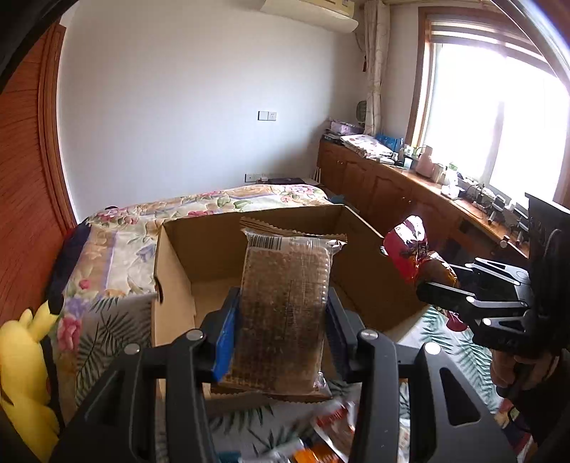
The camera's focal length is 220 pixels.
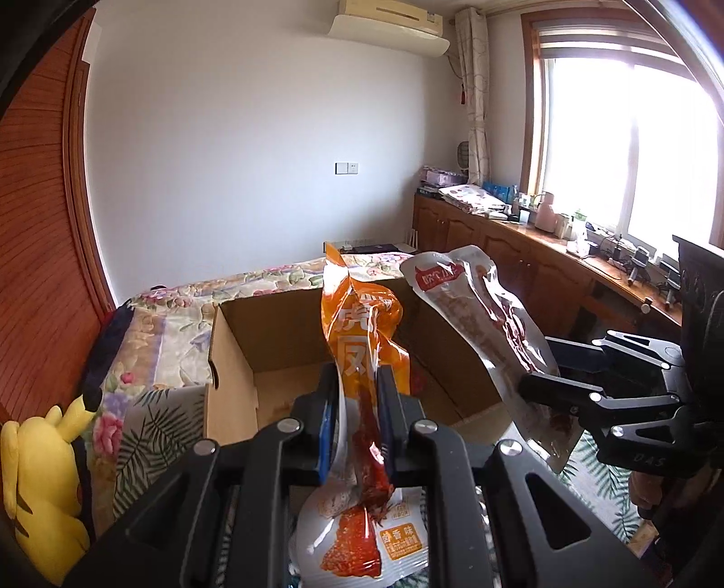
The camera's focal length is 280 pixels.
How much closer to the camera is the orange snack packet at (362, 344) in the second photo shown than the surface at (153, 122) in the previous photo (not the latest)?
1.23 meters.
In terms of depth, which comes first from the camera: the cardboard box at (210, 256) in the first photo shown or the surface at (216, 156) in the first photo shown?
The cardboard box at (210, 256) in the first photo shown.
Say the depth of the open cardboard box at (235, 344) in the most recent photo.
Around 0.33 meters.
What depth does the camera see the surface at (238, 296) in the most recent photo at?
Around 1.04 meters.
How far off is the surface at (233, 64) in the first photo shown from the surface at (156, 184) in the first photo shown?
Around 1.22 meters.
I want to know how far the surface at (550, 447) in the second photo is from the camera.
Around 0.12 meters.
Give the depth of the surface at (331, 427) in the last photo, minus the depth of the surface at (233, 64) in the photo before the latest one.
-1.26 meters.
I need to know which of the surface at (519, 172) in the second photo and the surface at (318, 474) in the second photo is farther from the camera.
The surface at (519, 172) in the second photo.
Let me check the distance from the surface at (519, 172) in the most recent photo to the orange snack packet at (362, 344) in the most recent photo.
Around 2.01 meters.
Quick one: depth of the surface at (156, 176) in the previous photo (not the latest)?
Around 1.62 meters.
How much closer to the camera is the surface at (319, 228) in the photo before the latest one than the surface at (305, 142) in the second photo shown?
1.25 meters.
